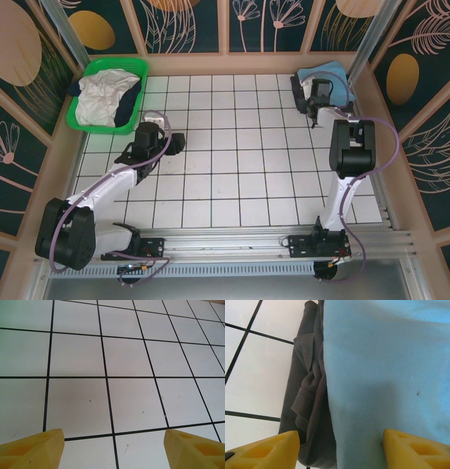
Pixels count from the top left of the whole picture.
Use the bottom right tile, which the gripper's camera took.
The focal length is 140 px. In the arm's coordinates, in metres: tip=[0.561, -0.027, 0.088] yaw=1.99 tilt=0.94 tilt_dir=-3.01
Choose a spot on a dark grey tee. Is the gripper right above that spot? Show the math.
Dark grey tee: at (307, 402)
Going straight down, the gripper lands at: (340, 437)
Offset right in the image ≈ -0.019 m
Offset up in the image ≈ 0.031 m
Image right, in the arm's axes = (cos(yaw), sin(yaw)) = (cos(1.99), sin(1.99)) = (-0.407, 0.913)
Image up, in the arm's axes = (-sin(yaw), cos(yaw)) = (-0.913, -0.407)
Move = offset right × image right + offset up × image up = -0.019 × (-0.407, 0.913) + 0.031 × (-0.913, -0.407) = (-0.021, -0.030) m
New position = tip + move = (0.561, -0.027) + (-0.021, -0.030) = (0.540, -0.057) m
Length of the move = √((-0.021)² + (-0.030)²) = 0.037 m
Lined up (within 0.02 m)? 0.037 ≥ 0.02, so no
